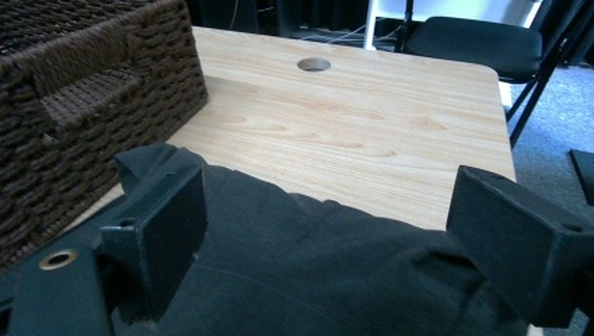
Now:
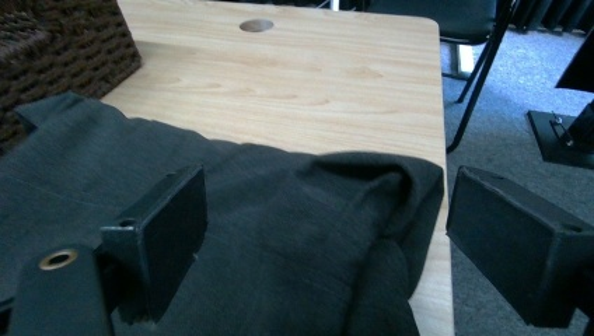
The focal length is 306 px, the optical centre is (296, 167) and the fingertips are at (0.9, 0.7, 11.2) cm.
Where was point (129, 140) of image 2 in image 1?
[221, 195]
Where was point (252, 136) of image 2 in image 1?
[323, 187]
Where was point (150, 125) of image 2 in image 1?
[235, 176]
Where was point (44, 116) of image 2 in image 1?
[144, 167]
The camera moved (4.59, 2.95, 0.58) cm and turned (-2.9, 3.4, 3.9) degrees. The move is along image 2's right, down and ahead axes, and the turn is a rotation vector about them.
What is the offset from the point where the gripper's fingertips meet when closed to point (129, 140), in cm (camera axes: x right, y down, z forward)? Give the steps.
In image 1: (221, 195)
Lens distortion: small
Without the rotation = (221, 195) rotated by (2.9, -3.4, -3.9) degrees = (203, 185)
Disparity in x = 203 - 129 = 74 px
Pixels from centre = 203 - 296 = -93 px
Depth = (focal length × move right - pixels from centre × move ahead) / disparity = (306 × 4.59 - (-93) × 0.58) / 74 = (1404.54 - (-53.94)) / 74 = 1458.48 / 74 = 19.7 cm
Right of the camera = (x - centre x) × depth / focal length = (129 - 296) × 19.7 / 306 = -10.8 cm
Down from the camera = (y - centre y) × depth / focal length = (140 - 167) × 19.7 / 306 = -1.7 cm
From the fingertips = (right, down, depth) - fingertips = (-10.8, -1.7, 19.7) - (0.9, 0.7, 11.2) = (-11.7, -2.4, 8.5) cm
Between the fingers? no
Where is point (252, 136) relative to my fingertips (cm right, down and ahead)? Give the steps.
In image 1: (323, 187)
Lens distortion: small
Without the rotation = (323, 187) rotated by (2.9, -3.4, -3.9) degrees = (306, 170)
Disparity in x = 306 - 252 = 54 px
Pixels from centre = 306 - 296 = 10 px
Depth = (focal length × move right - pixels from centre × move ahead) / disparity = (306 × 4.59 - 10 × 0.58) / 54 = (1404.54 - 5.8) / 54 = 1398.74 / 54 = 25.9 cm
Right of the camera = (x - centre x) × depth / focal length = (252 - 296) × 25.9 / 306 = -3.7 cm
Down from the camera = (y - centre y) × depth / focal length = (136 - 167) × 25.9 / 306 = -2.6 cm
From the fingertips = (right, down, depth) - fingertips = (-3.7, -2.6, 25.9) - (0.9, 0.7, 11.2) = (-4.6, -3.3, 14.7) cm
Between the fingers? no
